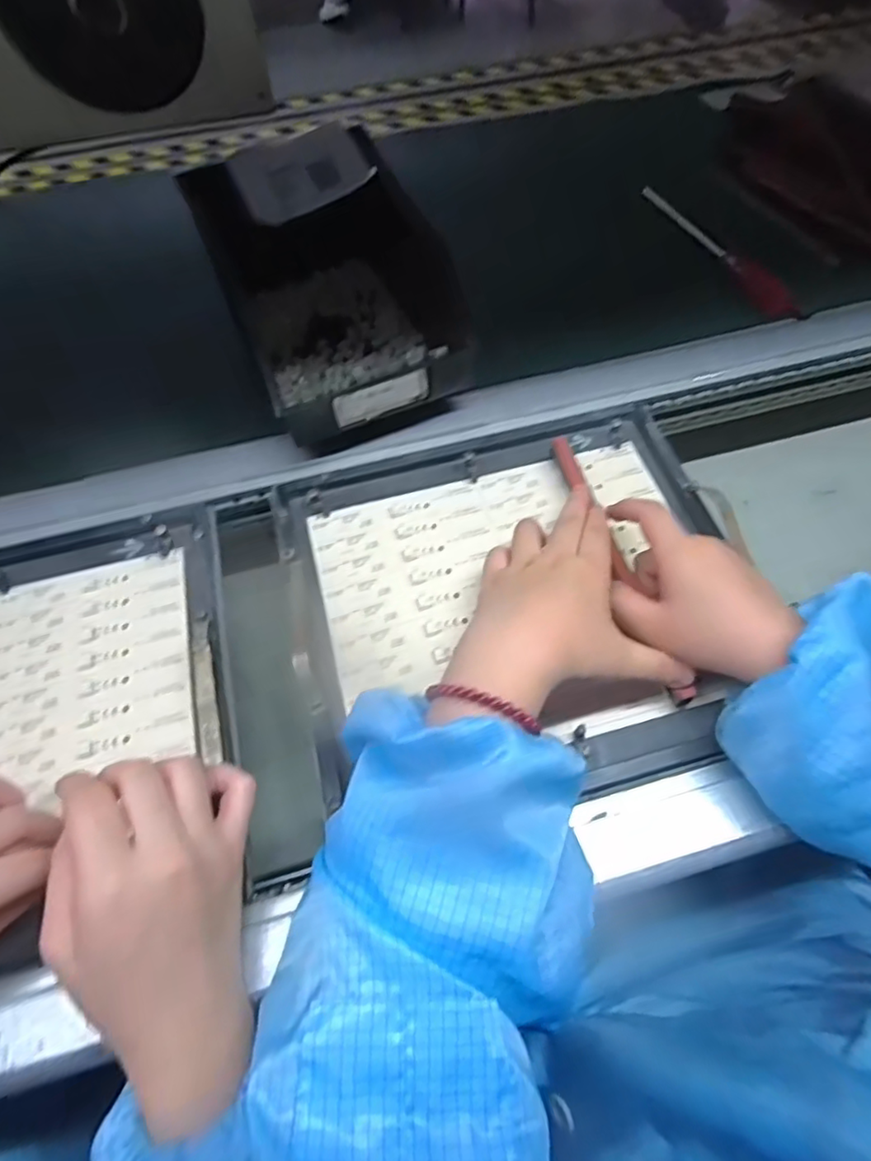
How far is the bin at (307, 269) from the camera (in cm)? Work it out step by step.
Endpoints: (280, 141), (399, 429)
Real size ~ 25.4 cm
Size in pixels = sqrt((399 - 280)**2 + (429 - 141)**2) = 312 px
Focal length ~ 600 px
Distance = focal length * real size / size in pixels = 600 * 25.4 / 312 = 48.8 cm
